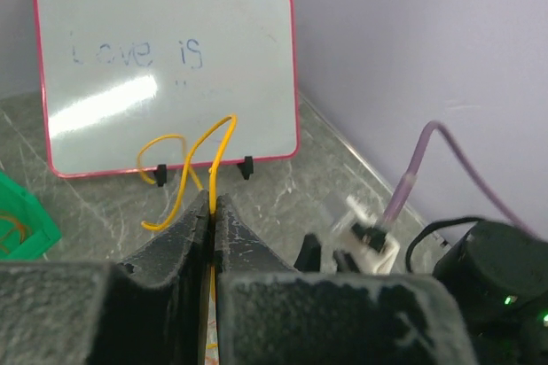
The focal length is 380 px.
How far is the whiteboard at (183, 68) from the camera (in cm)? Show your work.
Actual size ≈ 41.5 cm
Endpoints: (41, 77), (294, 62)
Size in pixels = √((294 - 41)² + (77 - 62)²) = 253 px
Distance = focal length · actual size / size in pixels = 380 · 41.5 / 253 = 62.3 cm
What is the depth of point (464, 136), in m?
0.679
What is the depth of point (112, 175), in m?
0.619
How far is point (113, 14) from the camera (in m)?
0.585
